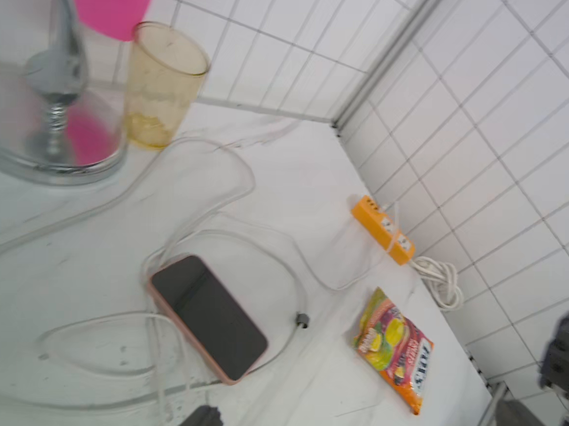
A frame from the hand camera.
In this photo, of point 42,147 and point 164,4, the more distant one is point 164,4.
In this photo, of point 436,3 and point 212,360, the more distant one is point 436,3.
In this photo, of point 49,250 and point 407,254, the more distant one is point 407,254.
The depth at point 404,79 is 0.72m.
Going straight from point 42,147 to point 407,254 covers 0.58m.
